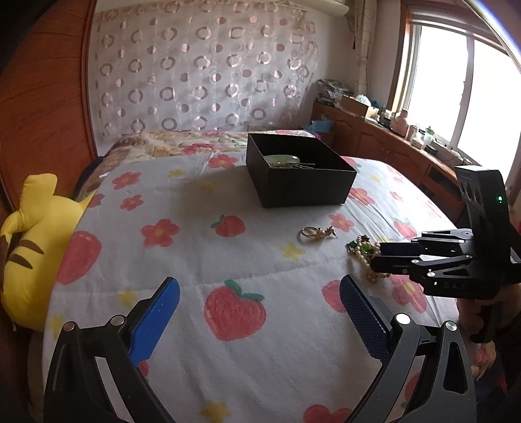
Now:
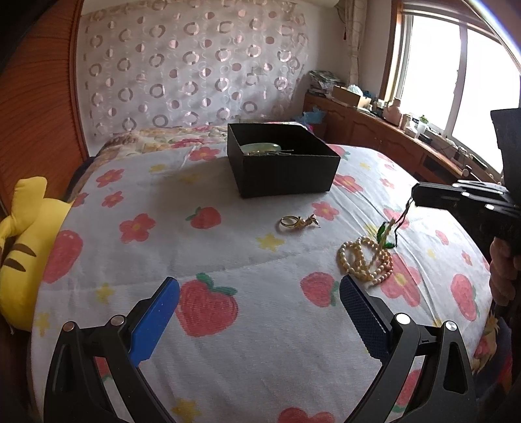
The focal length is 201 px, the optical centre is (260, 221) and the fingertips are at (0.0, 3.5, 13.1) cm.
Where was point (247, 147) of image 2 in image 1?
[268, 158]
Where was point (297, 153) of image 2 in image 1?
[317, 167]
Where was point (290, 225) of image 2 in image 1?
[311, 236]
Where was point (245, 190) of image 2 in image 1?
[266, 200]
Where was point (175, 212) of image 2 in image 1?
[198, 219]
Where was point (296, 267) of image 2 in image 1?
[317, 275]
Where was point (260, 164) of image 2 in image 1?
[282, 176]
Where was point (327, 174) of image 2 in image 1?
[344, 188]
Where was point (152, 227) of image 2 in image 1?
[176, 233]
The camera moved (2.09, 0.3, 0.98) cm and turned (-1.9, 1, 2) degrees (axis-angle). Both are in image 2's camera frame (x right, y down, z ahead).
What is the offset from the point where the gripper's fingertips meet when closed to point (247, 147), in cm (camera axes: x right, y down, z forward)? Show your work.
In image 1: (268, 158)
Lens distortion: too large to triangulate
Depth ≈ 25.3 cm
Right of the camera ≈ -1.7 cm
Down from the camera ≈ -9.8 cm
Offset = (right, down, depth) - fingertips = (-1.7, -9.8, 25.3) - (0.0, 3.5, 13.1) = (-1.7, -13.3, 12.2) cm
Between the fingers? no
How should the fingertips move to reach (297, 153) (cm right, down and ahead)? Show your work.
In image 1: (317, 167)
Lens distortion: too large to triangulate
Depth ≈ 32.5 cm
Right of the camera ≈ 6.3 cm
Down from the camera ≈ -11.5 cm
Offset = (right, down, depth) - fingertips = (6.3, -11.5, 32.5) - (0.0, 3.5, 13.1) = (6.3, -15.0, 19.4) cm
Between the fingers? no
